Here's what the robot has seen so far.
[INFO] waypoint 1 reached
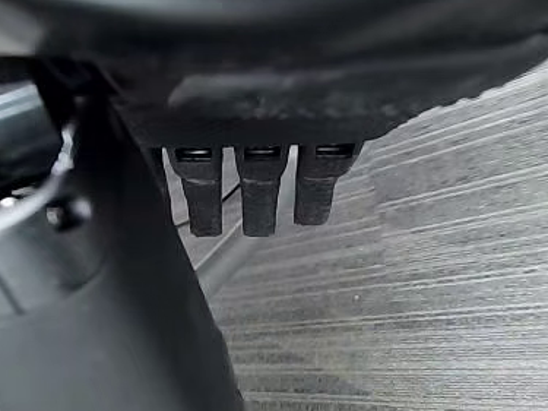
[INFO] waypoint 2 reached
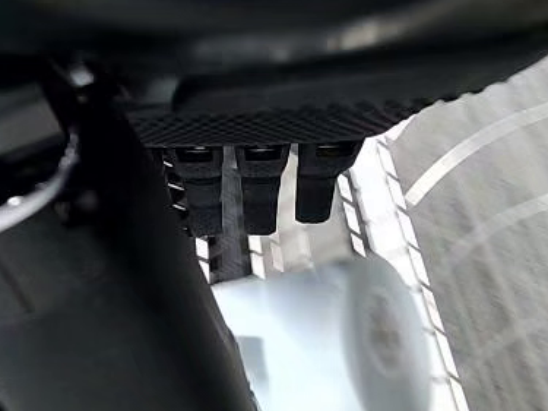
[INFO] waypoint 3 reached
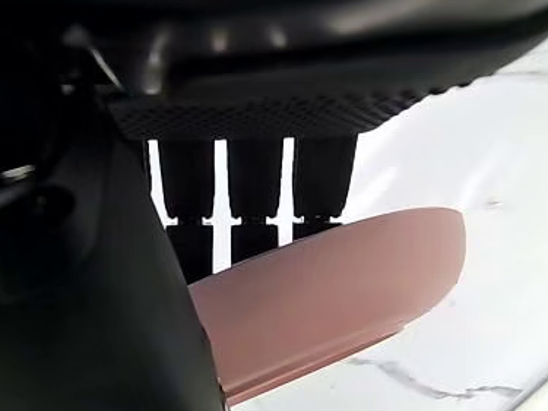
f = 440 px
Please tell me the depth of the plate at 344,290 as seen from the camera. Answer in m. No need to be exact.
0.11 meters

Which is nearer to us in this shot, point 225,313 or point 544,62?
point 225,313

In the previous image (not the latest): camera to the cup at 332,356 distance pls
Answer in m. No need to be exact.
0.13 meters

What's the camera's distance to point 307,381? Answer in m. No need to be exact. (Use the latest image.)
0.54 meters

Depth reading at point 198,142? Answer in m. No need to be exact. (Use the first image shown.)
0.09 meters

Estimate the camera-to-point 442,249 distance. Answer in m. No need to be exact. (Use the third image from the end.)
0.60 meters

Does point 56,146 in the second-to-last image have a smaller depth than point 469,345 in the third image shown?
yes

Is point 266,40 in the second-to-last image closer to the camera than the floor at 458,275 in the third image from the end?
yes

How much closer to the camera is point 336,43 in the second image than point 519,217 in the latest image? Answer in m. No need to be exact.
0.54 meters

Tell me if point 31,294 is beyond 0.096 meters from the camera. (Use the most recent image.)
no

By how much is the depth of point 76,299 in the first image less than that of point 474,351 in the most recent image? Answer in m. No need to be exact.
0.48 meters

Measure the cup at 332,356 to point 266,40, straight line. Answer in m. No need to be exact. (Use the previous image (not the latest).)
0.11 meters

